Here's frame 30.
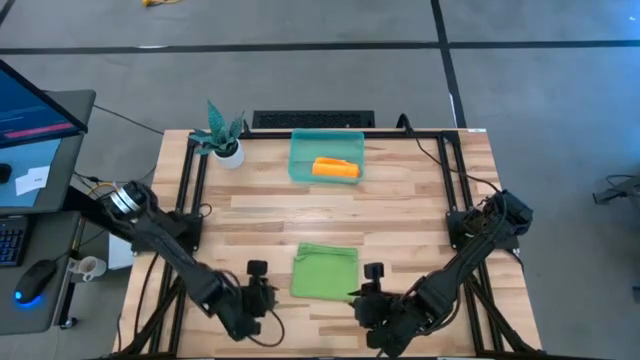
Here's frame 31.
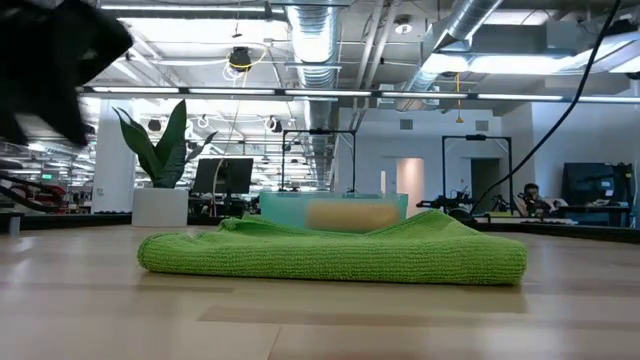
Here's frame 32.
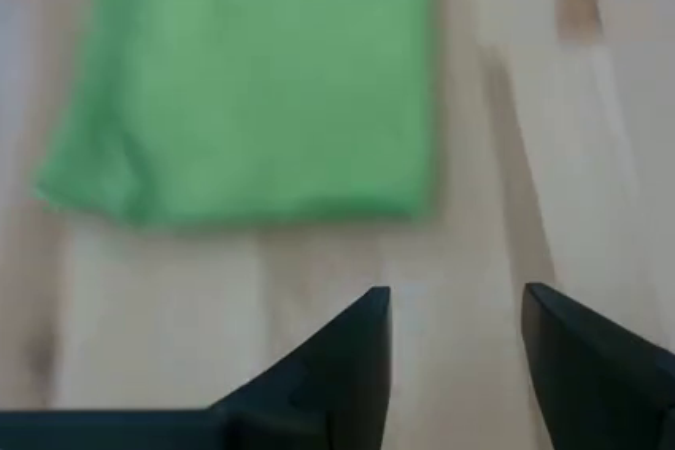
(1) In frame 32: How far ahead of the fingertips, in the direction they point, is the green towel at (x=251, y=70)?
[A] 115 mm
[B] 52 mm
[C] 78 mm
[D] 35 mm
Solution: A
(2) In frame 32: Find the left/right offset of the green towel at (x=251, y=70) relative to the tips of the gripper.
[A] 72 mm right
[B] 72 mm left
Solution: B
